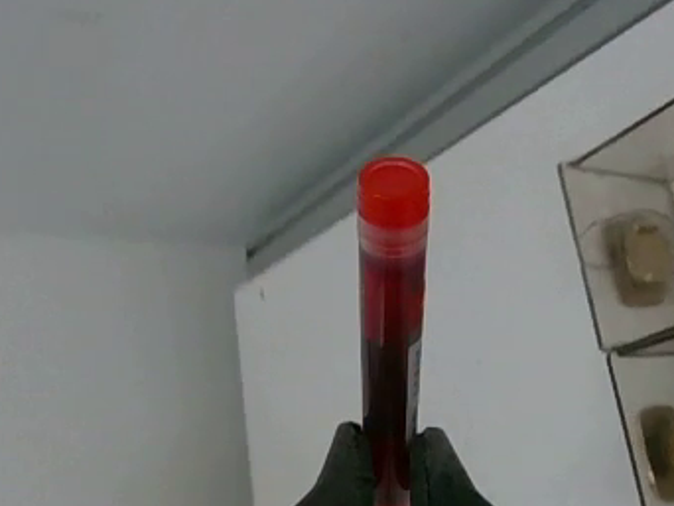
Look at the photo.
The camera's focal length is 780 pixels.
**Question:** Tell me how far into the scene the point at (71, 469) sits, measured from the camera. [cm] Digits only.
**Answer:** 75.0

**Question:** Tell me how far into the scene the point at (71, 485) sits, measured from the camera. [cm] Digits only.
**Answer:** 74.6

**Question:** Tell me how far into the scene the point at (91, 6) sits, measured from the camera. [cm] Digits only.
**Answer:** 45.7

**Question:** Tell me how far into the scene the point at (444, 32) sits, measured from the camera. [cm] Digits only.
**Answer:** 49.7

**Question:** Tell me how far into the scene the point at (367, 207) sits, measured from the camera. [cm] Digits only.
**Answer:** 10.2

**Question:** Tell me how far into the scene the point at (517, 497) sits, measured from the camera. [cm] Digits only.
**Answer:** 41.1

